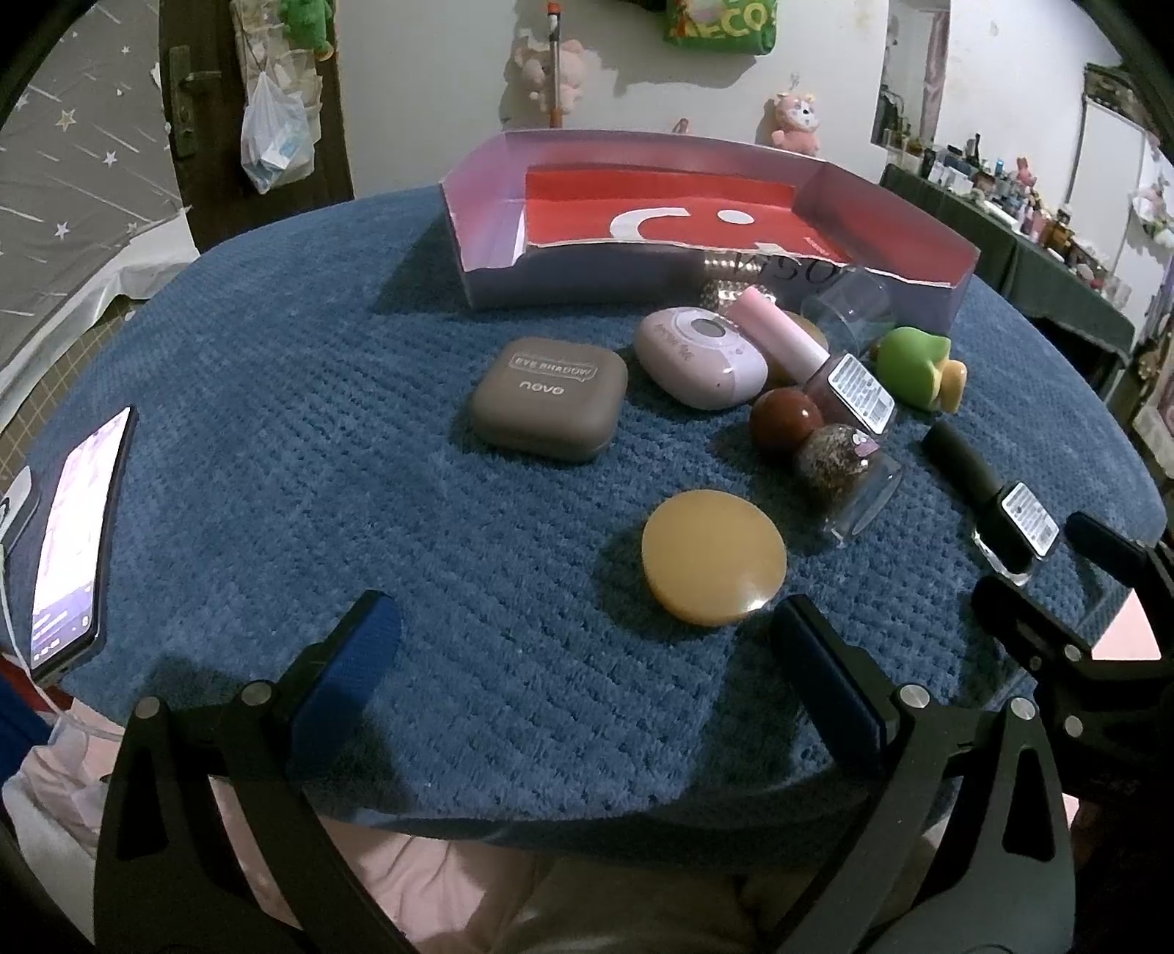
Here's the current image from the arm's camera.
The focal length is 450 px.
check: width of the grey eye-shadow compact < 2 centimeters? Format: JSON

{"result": false}

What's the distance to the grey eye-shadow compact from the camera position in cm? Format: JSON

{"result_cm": 14.3}

